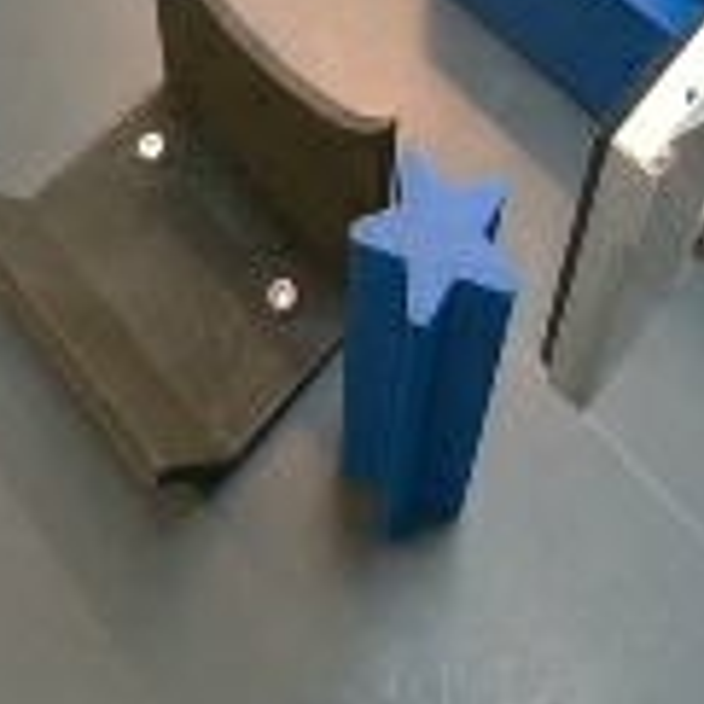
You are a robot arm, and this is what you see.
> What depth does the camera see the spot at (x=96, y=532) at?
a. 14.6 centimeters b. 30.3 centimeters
b.
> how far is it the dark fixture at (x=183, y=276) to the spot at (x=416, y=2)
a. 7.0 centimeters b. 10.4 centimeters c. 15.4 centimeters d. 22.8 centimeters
c.
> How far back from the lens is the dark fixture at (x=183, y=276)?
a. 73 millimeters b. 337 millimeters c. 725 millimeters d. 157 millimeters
b.
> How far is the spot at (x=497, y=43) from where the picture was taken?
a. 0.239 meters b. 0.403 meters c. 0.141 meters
b.
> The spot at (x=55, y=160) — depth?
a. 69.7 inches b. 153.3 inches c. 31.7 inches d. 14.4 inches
d.
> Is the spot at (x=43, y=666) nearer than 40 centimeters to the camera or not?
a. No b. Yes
b.
